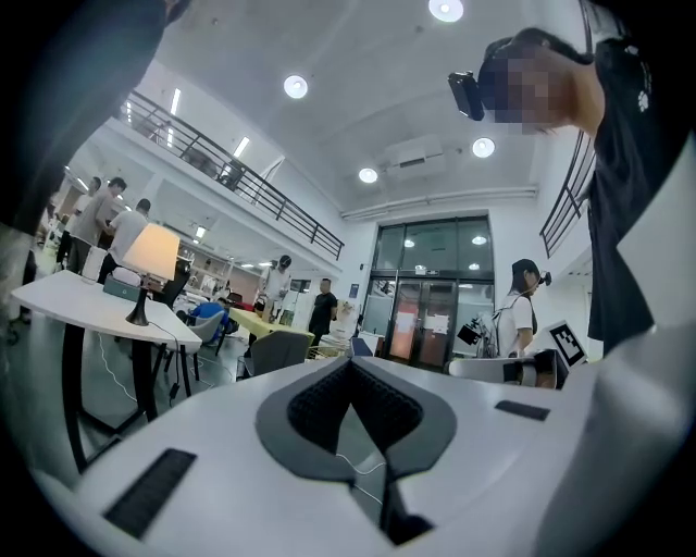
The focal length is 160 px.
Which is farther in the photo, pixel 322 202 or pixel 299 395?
pixel 322 202

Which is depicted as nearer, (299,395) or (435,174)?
(299,395)

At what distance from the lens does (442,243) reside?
13.393 feet

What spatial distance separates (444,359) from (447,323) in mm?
830

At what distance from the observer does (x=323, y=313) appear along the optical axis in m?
2.988

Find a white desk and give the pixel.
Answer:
(77, 300)

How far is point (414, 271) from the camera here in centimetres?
423.2

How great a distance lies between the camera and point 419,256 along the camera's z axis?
4301mm

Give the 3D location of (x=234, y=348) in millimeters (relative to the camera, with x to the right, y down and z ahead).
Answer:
(-1886, 1183, 2308)

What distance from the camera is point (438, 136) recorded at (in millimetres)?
2650

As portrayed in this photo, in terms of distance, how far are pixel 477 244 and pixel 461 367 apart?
4.780 meters

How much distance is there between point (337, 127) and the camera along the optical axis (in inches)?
119.17

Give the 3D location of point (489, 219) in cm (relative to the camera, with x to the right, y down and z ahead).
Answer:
(354.2, -146.4, 320.2)

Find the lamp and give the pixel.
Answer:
[149,251]

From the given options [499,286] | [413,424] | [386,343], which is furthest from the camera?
[386,343]

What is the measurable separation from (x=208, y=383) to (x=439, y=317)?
4.297m

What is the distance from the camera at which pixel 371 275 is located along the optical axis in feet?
15.788

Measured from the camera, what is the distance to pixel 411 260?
437.8 centimetres

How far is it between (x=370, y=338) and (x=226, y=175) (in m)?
4.963
